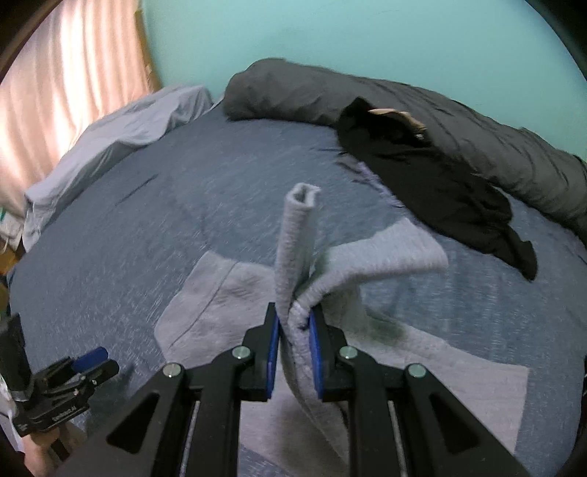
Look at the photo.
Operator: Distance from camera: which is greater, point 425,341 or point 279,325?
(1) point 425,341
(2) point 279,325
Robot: (1)
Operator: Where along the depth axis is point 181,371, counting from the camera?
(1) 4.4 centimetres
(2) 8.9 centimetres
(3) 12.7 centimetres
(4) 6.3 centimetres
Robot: (4)
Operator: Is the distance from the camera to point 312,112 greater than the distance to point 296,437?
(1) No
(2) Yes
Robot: (2)
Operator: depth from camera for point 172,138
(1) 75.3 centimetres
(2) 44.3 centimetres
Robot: (1)
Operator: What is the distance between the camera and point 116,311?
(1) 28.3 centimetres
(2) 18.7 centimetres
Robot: (1)
